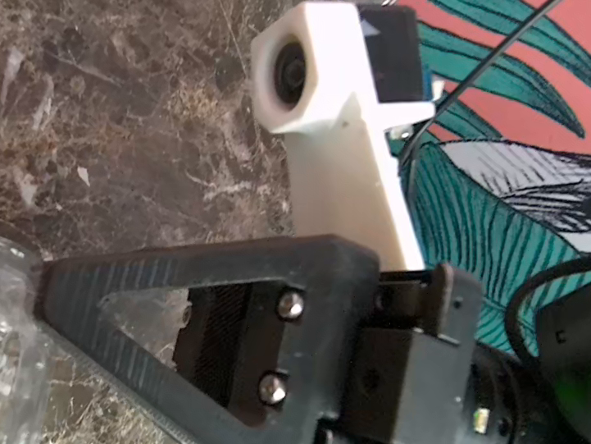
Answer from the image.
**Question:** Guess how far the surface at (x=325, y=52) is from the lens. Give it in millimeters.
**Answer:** It's roughly 172 mm from the lens.

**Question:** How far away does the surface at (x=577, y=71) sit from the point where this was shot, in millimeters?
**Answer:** About 554 mm.

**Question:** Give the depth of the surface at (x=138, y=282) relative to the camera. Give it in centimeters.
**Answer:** Depth: 12.5 cm.

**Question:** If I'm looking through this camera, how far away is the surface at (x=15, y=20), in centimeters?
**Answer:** The camera is 20.9 cm from the surface at (x=15, y=20).

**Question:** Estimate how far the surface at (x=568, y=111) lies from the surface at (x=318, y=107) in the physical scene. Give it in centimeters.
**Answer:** They're about 44.3 cm apart.

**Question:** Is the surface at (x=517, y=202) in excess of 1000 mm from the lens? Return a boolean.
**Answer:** False

